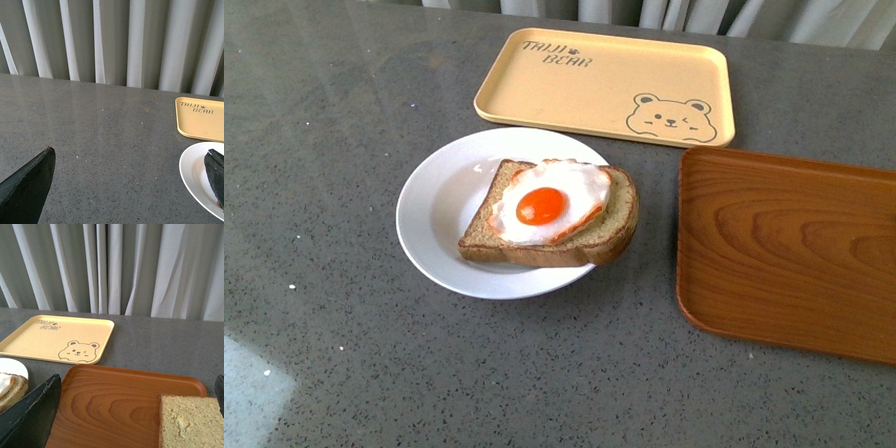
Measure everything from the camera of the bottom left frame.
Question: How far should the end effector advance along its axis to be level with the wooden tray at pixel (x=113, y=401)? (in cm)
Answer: Around 18.5 cm

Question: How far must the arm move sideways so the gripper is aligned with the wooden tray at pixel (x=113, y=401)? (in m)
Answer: Left: 0.027 m

